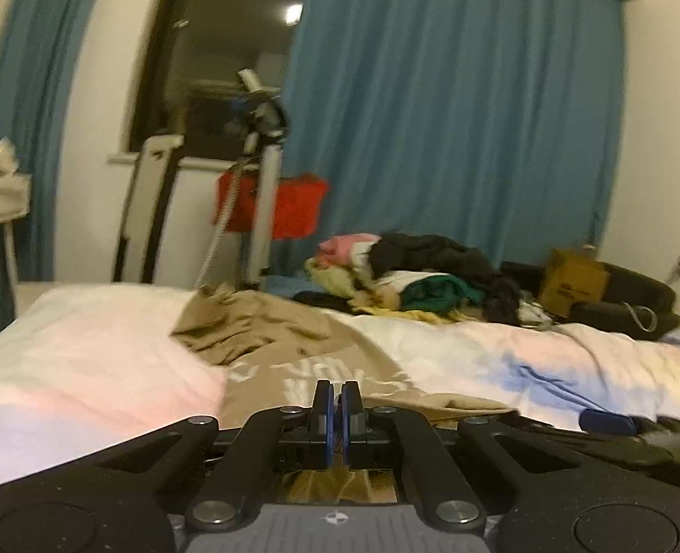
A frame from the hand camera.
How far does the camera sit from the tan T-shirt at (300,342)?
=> 0.52 m
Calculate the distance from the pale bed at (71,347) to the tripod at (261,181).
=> 0.81 m
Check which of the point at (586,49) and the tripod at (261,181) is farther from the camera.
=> the point at (586,49)
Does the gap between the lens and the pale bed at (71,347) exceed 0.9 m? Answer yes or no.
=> no
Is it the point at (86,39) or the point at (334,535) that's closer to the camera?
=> the point at (334,535)
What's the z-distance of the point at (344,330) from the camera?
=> 0.60 m
